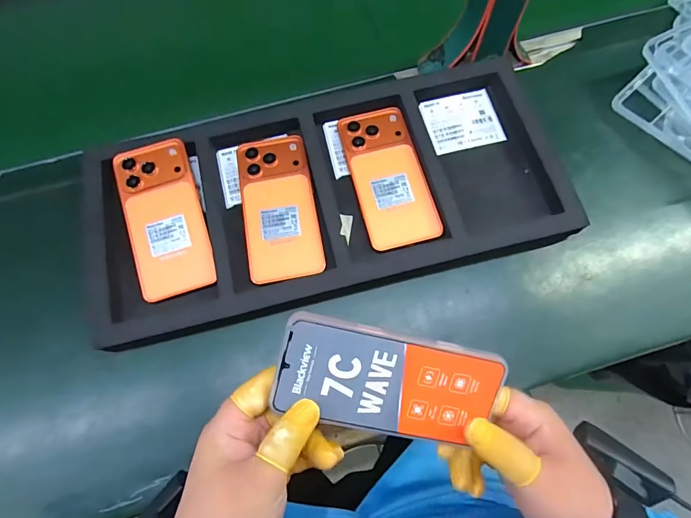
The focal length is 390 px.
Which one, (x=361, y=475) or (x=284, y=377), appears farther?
(x=361, y=475)

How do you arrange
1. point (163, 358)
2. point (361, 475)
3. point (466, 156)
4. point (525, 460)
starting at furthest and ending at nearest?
1. point (361, 475)
2. point (466, 156)
3. point (163, 358)
4. point (525, 460)

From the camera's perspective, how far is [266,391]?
0.284 meters

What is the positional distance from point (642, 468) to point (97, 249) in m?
0.527

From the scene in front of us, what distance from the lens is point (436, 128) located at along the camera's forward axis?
445mm

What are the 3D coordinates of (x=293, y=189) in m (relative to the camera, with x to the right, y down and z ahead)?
(-0.056, -0.075, 0.418)

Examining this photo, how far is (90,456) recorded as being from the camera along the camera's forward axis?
1.161ft

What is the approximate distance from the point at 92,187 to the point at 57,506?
30.0 cm

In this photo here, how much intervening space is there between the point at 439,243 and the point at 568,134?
0.213 m

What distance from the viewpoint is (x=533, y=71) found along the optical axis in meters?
0.478

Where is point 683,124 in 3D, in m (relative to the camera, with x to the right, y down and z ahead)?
(0.370, -0.148, 0.427)

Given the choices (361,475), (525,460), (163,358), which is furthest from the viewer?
(361,475)

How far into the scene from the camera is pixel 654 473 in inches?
12.17

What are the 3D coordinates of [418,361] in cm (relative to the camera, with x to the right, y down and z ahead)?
(5.2, 7.4, 27.9)

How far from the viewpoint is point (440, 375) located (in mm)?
284

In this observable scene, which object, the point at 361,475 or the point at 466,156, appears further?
the point at 361,475

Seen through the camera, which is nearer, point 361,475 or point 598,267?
point 598,267

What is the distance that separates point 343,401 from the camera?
0.929ft

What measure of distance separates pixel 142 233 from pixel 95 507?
25.1 cm

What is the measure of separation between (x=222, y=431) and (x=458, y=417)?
0.172 m

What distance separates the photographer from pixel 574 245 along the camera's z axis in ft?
1.340

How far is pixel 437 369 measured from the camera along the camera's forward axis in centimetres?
28.3

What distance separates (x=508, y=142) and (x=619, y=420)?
975 mm
